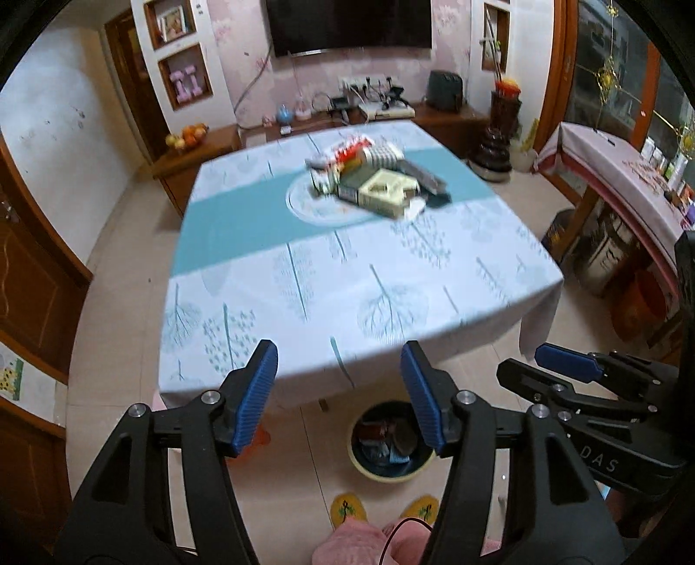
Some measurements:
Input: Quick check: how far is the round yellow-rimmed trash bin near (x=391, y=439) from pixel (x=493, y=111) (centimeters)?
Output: 224.8cm
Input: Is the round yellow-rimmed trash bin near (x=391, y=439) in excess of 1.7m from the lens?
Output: no
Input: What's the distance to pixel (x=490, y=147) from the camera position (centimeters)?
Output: 148.1cm
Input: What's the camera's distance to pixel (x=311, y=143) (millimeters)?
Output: 669mm
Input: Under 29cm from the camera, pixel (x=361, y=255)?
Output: no
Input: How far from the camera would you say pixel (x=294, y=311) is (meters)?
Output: 0.357m
